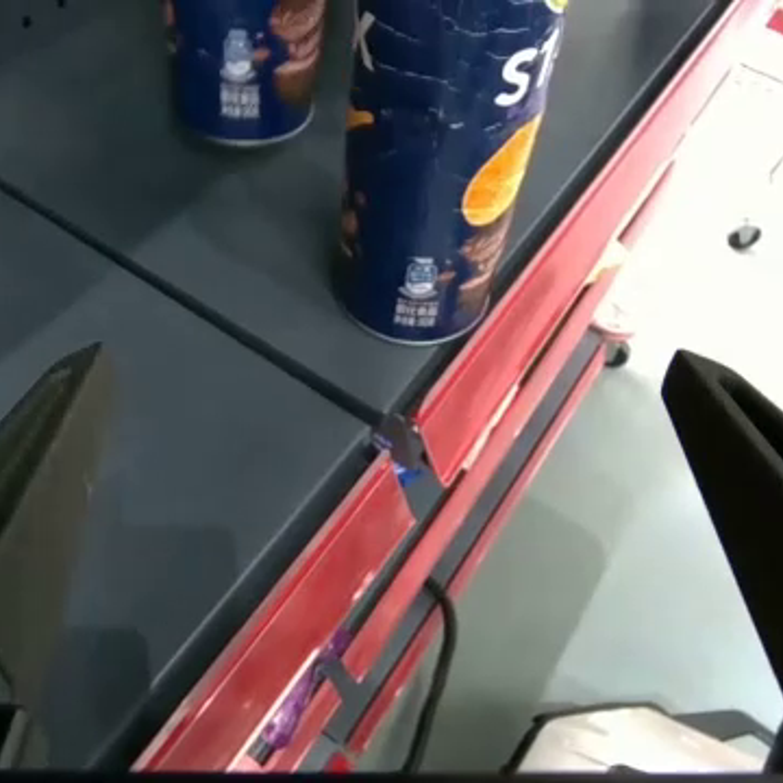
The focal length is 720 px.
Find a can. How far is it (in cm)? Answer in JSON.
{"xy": [455, 57], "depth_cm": 20.0}
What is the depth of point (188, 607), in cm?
23.4
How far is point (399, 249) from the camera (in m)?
0.26
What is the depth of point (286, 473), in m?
0.26
